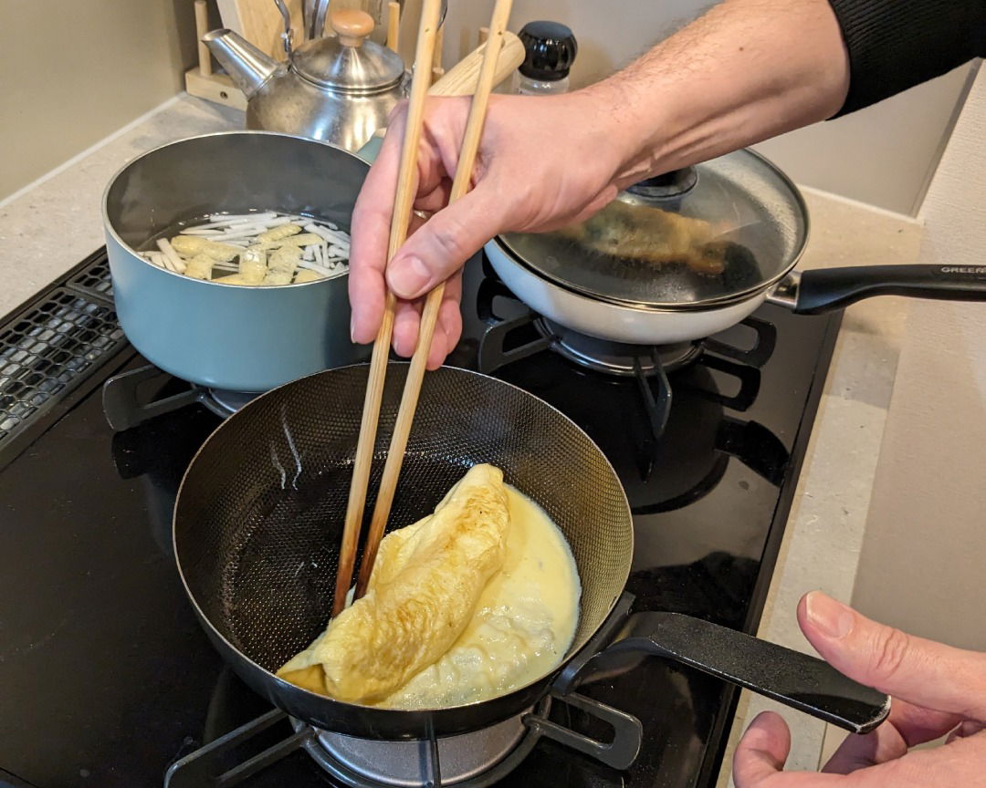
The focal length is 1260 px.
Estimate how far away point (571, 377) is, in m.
0.881
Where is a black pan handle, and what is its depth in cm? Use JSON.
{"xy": [752, 666], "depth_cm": 59.0}
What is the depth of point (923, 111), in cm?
98.8
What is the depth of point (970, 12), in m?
0.770
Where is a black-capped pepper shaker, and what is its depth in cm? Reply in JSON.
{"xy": [545, 58], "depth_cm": 97.2}
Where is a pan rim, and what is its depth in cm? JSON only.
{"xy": [365, 707], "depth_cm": 59.1}
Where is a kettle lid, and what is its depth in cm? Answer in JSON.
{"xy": [349, 57], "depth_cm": 92.3}
